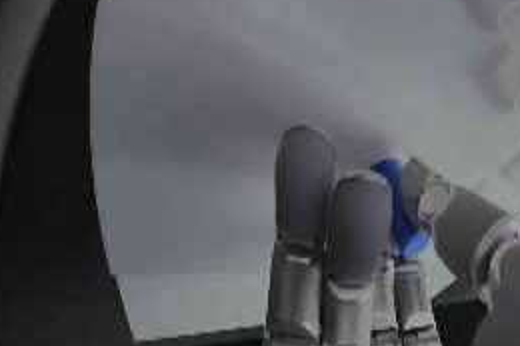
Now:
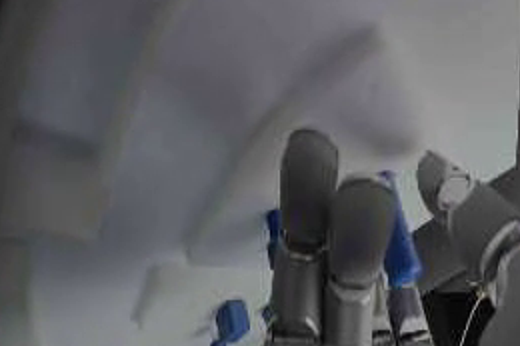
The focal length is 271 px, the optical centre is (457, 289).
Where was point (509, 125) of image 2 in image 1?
out of view
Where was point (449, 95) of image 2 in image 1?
out of view
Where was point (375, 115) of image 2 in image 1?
out of view
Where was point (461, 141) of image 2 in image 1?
out of view
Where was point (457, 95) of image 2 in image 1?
out of view
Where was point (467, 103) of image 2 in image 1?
out of view
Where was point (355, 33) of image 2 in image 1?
out of view
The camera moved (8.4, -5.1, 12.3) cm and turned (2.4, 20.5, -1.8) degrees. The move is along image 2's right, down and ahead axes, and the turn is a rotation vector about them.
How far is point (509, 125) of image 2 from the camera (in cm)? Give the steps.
Same point in image 1: out of view, so can't triangulate
Depth by eye ~ 15.4 cm
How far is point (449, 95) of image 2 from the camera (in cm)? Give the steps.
Same point in image 1: out of view, so can't triangulate
Depth by eye ~ 10.6 cm
